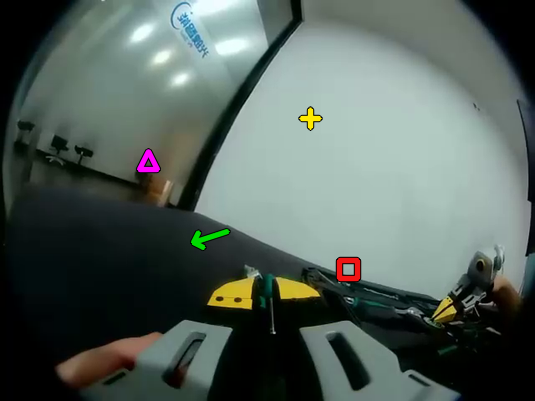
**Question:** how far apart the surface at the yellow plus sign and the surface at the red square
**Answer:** 64.2 centimetres

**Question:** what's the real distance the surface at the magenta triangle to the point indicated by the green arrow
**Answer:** 34.7 centimetres

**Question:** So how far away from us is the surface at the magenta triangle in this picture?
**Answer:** 45.4 centimetres

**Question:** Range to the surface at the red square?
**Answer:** 59.5 centimetres

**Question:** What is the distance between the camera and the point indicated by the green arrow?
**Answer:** 31.4 centimetres

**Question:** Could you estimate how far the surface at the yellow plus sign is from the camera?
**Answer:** 69.9 centimetres

